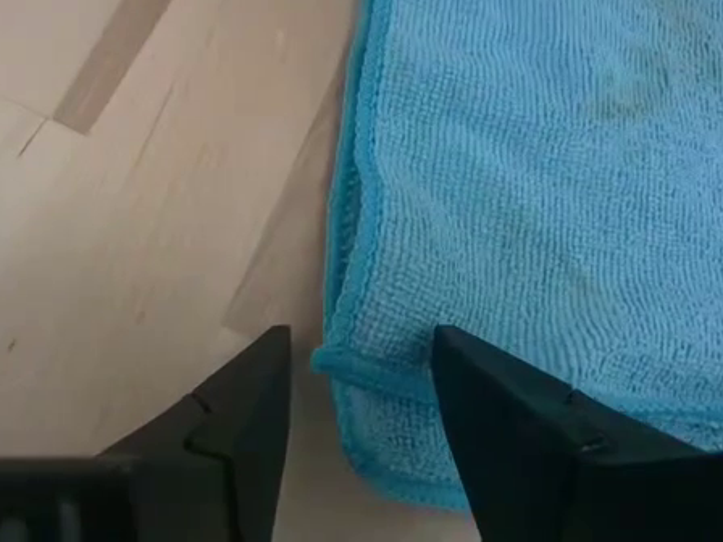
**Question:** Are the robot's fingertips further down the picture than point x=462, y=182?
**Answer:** Yes

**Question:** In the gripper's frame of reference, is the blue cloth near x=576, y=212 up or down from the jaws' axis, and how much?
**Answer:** Up 0.020 m

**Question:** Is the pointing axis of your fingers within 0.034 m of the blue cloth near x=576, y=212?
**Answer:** No

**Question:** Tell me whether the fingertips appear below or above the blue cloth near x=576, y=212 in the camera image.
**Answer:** Below

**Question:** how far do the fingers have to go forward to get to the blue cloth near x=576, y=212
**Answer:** 0.029 m

